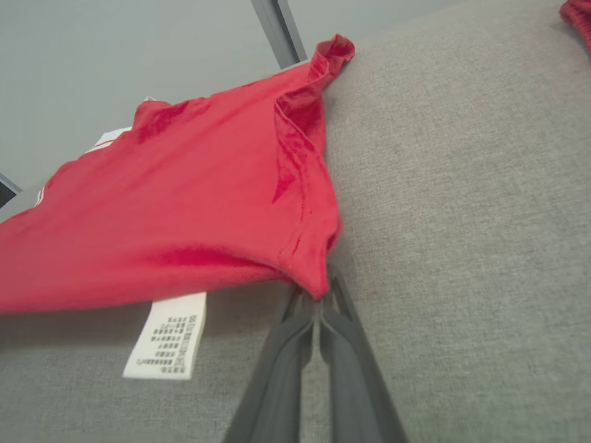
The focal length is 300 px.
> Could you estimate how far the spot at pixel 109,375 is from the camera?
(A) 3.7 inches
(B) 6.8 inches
B
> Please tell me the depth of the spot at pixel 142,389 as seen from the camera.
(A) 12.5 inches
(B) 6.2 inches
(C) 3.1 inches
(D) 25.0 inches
B
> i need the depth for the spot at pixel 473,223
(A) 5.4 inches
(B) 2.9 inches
A
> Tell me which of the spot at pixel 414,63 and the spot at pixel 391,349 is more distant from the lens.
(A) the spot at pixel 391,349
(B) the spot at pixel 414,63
B
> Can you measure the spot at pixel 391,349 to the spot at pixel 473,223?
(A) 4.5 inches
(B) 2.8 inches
B
